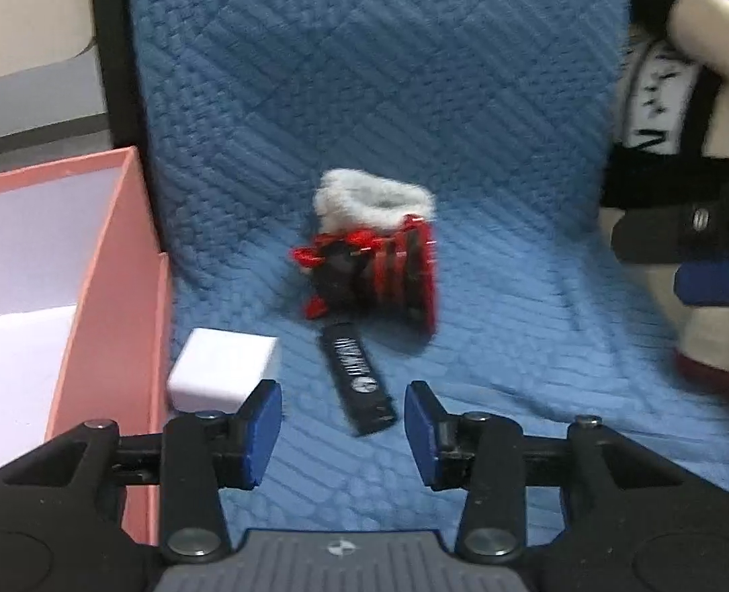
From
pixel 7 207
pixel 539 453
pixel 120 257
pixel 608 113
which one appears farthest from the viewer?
pixel 608 113

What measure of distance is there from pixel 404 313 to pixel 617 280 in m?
0.18

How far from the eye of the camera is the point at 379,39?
29.7 centimetres

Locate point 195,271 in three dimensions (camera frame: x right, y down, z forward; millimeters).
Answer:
(-120, -17, 346)

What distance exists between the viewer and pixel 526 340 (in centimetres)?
32.7

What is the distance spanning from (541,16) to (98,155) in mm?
316

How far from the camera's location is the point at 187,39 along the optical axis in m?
0.26

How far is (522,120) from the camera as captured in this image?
0.35 meters

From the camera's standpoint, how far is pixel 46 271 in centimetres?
31.9

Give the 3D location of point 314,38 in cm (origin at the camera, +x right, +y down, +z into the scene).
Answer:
(-3.0, -16.2, 28.8)

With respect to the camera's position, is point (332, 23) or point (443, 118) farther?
point (443, 118)

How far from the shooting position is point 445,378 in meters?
0.30

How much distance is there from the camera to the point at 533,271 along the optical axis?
1.253ft

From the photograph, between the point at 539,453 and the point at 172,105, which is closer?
the point at 539,453

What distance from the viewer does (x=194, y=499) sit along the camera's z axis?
0.07 metres

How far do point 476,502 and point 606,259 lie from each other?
0.38m

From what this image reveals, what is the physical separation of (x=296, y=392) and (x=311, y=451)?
0.142 ft

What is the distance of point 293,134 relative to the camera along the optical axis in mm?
326

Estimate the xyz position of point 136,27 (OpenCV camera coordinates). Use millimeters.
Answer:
(-136, -161, 250)

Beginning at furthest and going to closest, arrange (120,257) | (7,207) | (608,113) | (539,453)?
(608,113)
(7,207)
(120,257)
(539,453)

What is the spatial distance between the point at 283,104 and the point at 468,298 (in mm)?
187

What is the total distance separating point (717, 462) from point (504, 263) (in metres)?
0.22

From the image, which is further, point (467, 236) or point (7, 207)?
point (467, 236)
